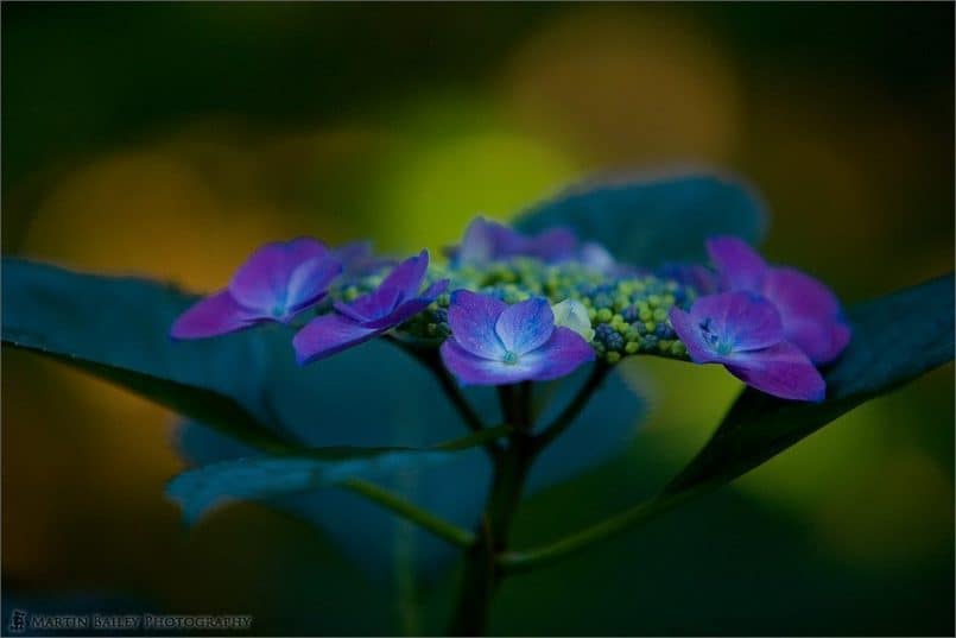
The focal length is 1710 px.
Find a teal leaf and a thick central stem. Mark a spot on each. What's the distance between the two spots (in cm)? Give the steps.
Teal leaf: at (287, 474), depth: about 31.1 cm
Thick central stem: at (497, 515), depth: about 37.2 cm
Difference in the image plane: about 4.1 cm
Depth difference = 37.2 - 31.1 = 6.1 cm
Straight-line distance = sqrt(difference in the image plane^2 + depth difference^2) = sqrt(4.1^2 + 6.1^2) = 7.3 cm
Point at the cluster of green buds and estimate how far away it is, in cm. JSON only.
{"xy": [569, 296], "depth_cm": 36.5}
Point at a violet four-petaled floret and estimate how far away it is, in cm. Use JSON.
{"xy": [508, 341], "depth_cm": 33.0}
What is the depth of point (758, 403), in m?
0.363
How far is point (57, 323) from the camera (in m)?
0.388
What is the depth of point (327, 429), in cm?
45.5
